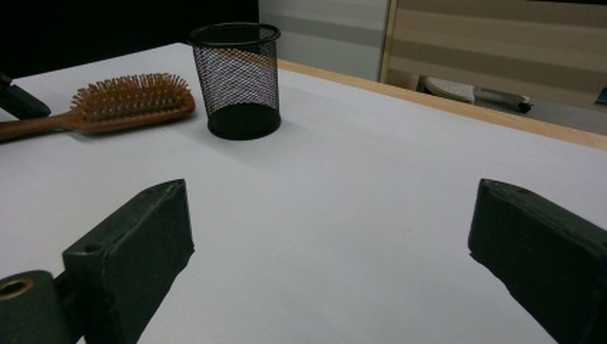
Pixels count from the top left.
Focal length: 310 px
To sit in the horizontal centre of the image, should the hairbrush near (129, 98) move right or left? Right
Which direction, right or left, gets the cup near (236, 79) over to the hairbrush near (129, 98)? Left
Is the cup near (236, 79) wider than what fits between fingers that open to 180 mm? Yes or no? No
